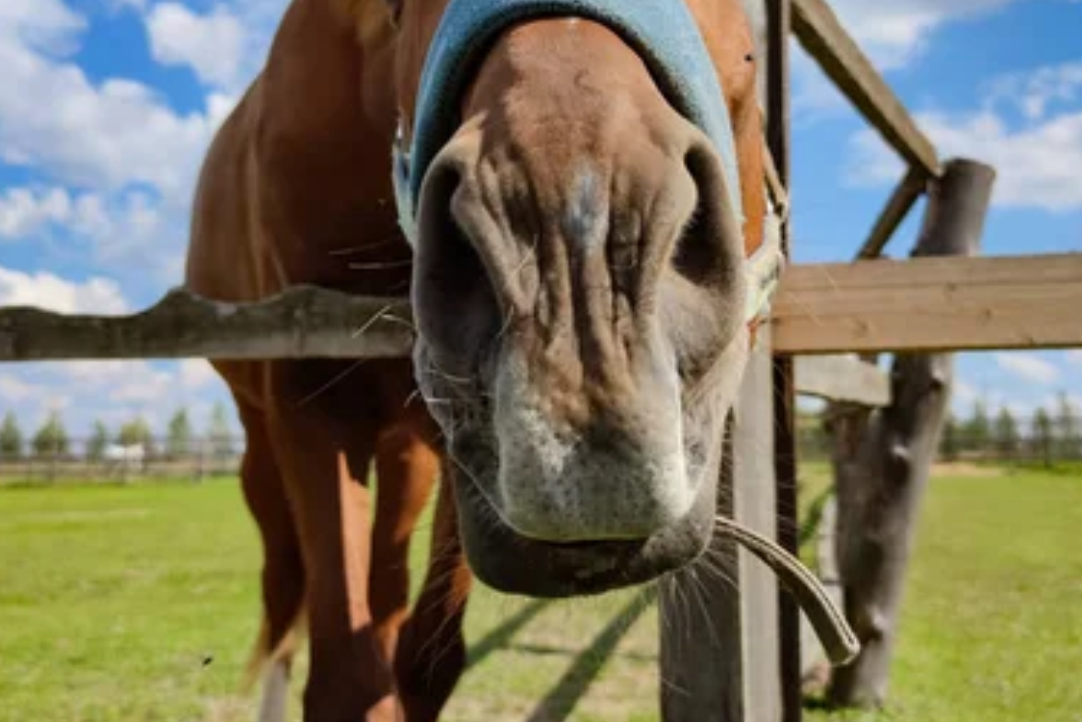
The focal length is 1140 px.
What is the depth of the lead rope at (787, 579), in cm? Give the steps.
Edge pixels: (723, 516), (852, 661)
Real size ≈ 33.1 cm
Size in the image = √((852 − 723)² + (661 − 516)²) = 194 px
Distance = focal length × real size / size in the image = 1140 × 33.1 / 194 = 194.5 cm
